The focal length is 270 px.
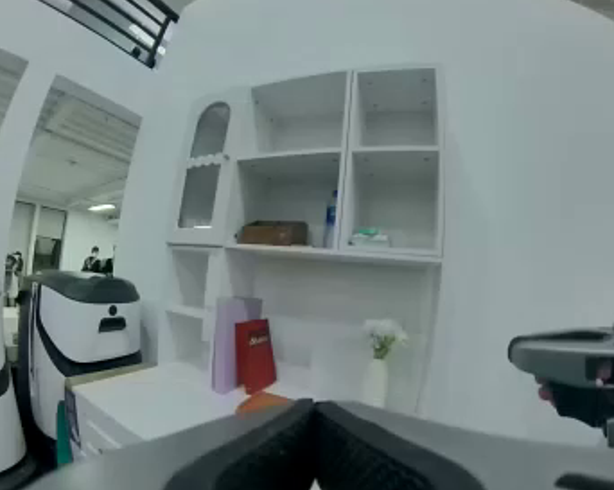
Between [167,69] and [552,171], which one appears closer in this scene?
[552,171]

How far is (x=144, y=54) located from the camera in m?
2.024

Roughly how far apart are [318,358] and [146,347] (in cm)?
116.8

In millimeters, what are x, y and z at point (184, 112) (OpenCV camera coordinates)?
(-821, -904, 1667)

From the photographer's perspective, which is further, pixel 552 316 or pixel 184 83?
pixel 184 83

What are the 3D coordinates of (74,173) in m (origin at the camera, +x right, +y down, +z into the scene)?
(-3.523, -1.171, 3.389)

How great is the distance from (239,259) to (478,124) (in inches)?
41.70

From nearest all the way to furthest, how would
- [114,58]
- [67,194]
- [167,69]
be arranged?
[114,58], [167,69], [67,194]

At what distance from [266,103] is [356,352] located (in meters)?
1.063

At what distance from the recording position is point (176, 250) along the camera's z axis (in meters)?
1.033

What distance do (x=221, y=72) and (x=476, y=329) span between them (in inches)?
76.99

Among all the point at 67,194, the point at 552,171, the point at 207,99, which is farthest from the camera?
the point at 67,194

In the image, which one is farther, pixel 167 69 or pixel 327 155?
pixel 167 69

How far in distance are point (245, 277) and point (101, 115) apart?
2612 millimetres

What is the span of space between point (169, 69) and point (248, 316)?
7.118ft

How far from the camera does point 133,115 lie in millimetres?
1924

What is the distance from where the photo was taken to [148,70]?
6.299ft

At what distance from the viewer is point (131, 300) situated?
129.6 centimetres

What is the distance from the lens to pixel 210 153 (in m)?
1.002

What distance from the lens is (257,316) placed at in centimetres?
103.3

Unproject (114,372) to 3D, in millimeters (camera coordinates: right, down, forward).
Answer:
(-834, 526, 942)

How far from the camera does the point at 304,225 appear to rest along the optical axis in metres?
1.009

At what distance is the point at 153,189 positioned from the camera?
1658 mm
